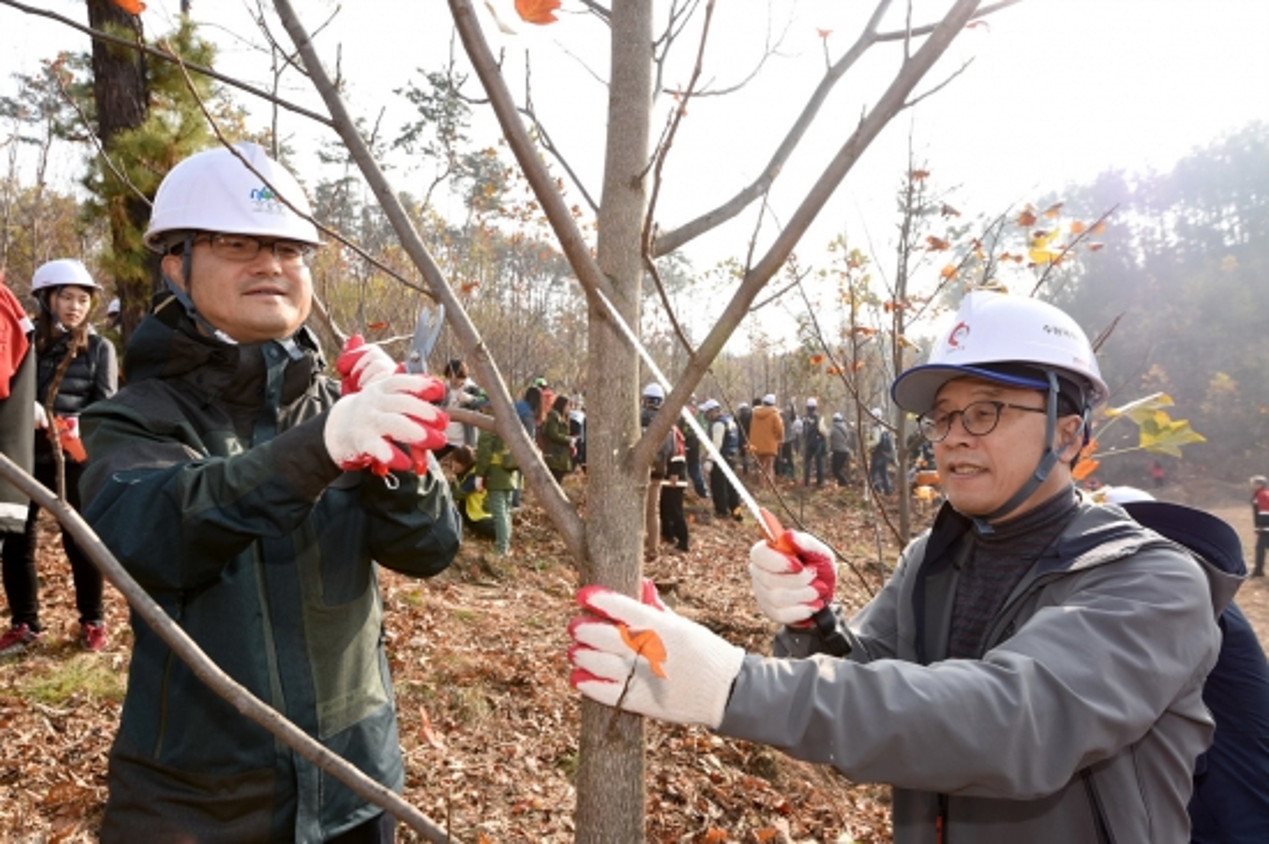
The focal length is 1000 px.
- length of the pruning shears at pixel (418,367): 22 cm
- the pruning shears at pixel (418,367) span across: 7 cm
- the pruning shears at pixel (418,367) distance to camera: 133 cm
